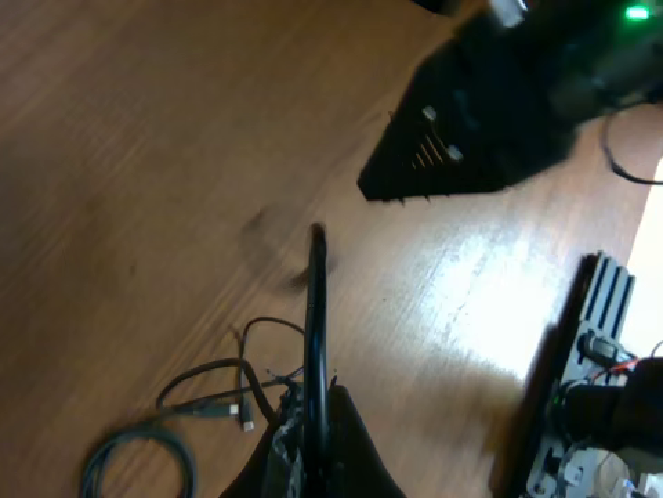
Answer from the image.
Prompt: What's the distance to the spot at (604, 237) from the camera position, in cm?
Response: 58.8cm

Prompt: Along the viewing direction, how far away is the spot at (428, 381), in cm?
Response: 46.5cm

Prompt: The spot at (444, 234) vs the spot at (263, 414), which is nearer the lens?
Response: the spot at (263, 414)

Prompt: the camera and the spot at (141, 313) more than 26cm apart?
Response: yes

